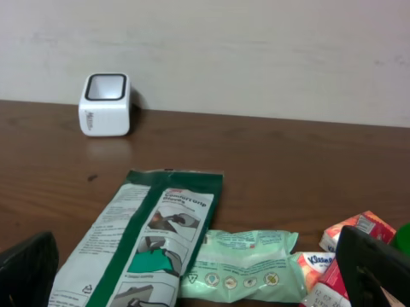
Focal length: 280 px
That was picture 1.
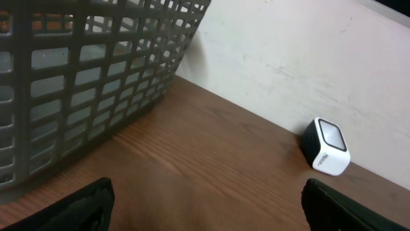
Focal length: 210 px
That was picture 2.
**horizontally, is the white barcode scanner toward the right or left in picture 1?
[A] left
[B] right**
A

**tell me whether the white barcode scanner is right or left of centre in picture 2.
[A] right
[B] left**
A

